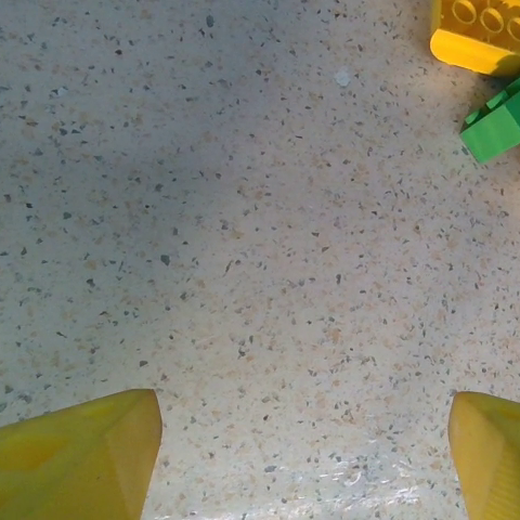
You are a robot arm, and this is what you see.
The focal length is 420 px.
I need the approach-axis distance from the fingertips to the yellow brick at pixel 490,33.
16 cm
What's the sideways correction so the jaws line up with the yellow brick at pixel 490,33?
right: 9 cm
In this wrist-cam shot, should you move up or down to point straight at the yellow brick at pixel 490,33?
up
